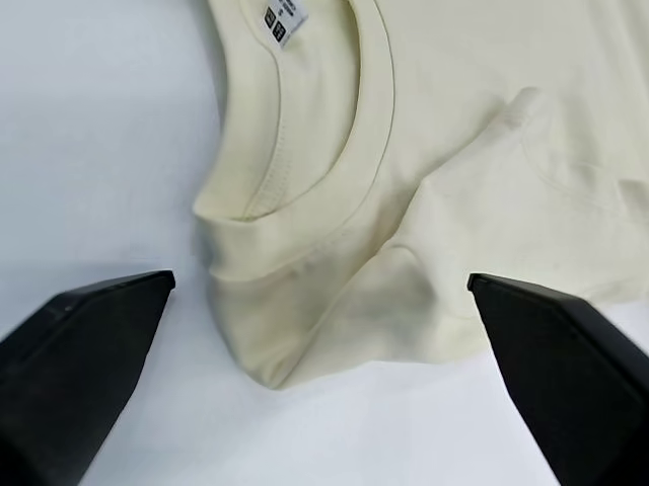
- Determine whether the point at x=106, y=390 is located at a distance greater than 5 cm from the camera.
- yes
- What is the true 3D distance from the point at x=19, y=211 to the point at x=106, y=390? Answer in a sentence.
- From the point at x=19, y=211 to the point at x=106, y=390 it is 6.0 cm.
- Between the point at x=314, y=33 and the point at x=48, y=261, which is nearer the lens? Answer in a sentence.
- In the comparison between the point at x=48, y=261 and the point at x=314, y=33, the closer to the camera is the point at x=48, y=261.
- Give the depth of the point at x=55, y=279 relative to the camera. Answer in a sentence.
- From the viewpoint of this photo, the point at x=55, y=279 is 8.9 cm away.
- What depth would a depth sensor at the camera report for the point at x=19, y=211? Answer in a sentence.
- From where the picture was taken, the point at x=19, y=211 is about 8.7 cm away.
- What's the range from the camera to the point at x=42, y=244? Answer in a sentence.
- By my estimate, the point at x=42, y=244 is 8.8 cm from the camera.
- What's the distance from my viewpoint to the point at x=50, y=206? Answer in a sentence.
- The depth of the point at x=50, y=206 is 8.9 cm.
